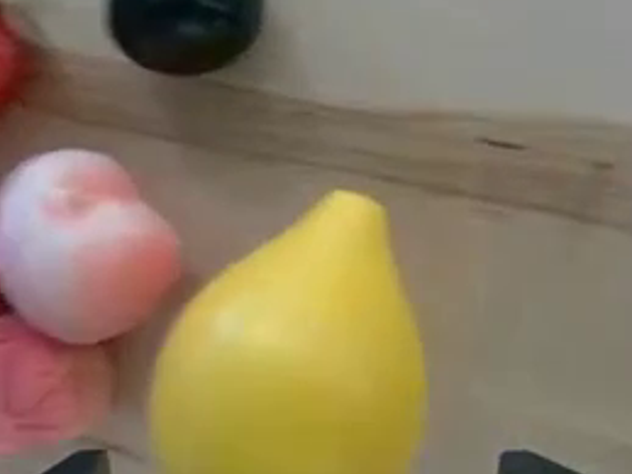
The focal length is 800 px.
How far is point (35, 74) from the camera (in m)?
0.152
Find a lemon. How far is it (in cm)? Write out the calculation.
Pixel: (284, 384)
Endpoints: (158, 468), (415, 322)
Apparent span = √((415 - 158)² + (468 - 322)²) = 296 px
Actual span ≈ 4.5 cm
Depth = focal length × actual span / apparent span = 800 × 4.5 / 296 = 12.2 cm
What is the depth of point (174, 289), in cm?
15.4
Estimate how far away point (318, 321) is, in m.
0.114
